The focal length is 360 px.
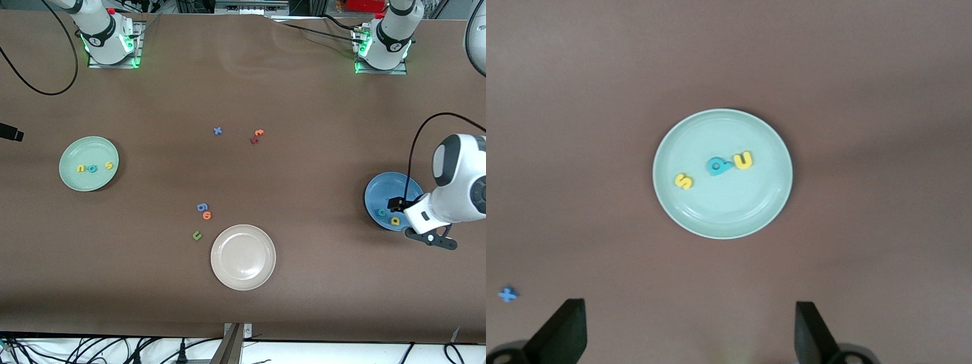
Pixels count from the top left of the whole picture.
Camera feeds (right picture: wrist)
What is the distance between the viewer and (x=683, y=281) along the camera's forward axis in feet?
1.973

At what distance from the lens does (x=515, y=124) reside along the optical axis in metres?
0.506

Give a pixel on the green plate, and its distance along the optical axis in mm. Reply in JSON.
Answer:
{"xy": [726, 214], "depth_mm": 550}

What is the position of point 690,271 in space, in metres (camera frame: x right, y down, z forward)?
(-0.064, 0.150, 0.594)

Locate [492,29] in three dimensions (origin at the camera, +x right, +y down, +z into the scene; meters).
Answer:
(-0.317, -0.204, 0.461)

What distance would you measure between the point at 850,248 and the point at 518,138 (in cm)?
53.5

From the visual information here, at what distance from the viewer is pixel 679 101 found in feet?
1.620

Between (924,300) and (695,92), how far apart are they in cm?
50.7

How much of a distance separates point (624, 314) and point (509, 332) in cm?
22.9

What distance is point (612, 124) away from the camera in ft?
1.661

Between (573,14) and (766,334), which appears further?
(766,334)

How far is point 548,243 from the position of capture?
22.75 inches

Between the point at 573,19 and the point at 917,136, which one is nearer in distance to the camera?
the point at 573,19

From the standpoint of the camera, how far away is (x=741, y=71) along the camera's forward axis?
0.479 meters

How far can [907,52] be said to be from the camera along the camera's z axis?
468mm

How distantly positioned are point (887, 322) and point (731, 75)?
49.4cm

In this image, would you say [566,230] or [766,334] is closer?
[566,230]

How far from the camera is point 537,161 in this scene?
0.527 metres
